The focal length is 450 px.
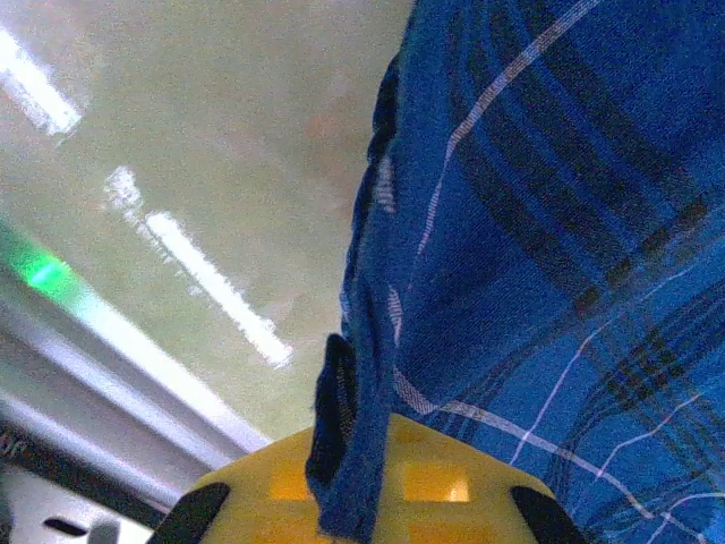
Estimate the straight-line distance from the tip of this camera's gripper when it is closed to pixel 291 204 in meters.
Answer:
0.06

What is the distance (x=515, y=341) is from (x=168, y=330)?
11.5 centimetres

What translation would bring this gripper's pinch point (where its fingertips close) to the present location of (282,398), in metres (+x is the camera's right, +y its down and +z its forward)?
(-0.030, 0.016, 0.064)

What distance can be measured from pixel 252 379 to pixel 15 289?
0.07 m

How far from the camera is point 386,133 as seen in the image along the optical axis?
0.11 metres

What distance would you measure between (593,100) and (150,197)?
0.399 ft

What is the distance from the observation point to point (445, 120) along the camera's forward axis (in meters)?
0.12

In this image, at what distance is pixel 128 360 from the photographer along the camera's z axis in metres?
0.15

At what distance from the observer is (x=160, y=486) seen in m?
0.17

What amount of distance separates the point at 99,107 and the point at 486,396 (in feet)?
0.49

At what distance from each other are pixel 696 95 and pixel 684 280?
6.9cm

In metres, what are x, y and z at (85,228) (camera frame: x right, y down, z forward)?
(-0.069, -0.011, 0.109)

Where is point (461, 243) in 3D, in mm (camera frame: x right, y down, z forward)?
(30, -9, 135)

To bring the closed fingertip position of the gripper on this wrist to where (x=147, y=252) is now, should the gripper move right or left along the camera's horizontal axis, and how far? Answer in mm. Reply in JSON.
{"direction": "left", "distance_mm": 58}

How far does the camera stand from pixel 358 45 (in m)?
0.10

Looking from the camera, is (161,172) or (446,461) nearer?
(446,461)

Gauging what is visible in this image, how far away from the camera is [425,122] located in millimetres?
111

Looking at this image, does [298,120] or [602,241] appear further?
[602,241]

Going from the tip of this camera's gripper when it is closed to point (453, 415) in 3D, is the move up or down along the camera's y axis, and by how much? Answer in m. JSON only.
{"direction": "down", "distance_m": 0.023}

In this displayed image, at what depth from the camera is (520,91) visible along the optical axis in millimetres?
119

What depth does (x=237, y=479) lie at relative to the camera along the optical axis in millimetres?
64

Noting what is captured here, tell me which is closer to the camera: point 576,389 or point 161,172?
point 161,172

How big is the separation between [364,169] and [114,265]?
2.78 inches

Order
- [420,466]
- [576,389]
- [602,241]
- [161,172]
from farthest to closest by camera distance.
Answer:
[576,389] → [602,241] → [161,172] → [420,466]

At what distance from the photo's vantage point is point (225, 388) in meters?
0.15

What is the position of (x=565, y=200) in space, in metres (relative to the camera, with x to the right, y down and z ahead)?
(0.063, -0.022, 0.137)

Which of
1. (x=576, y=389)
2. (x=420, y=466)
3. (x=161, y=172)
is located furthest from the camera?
(x=576, y=389)
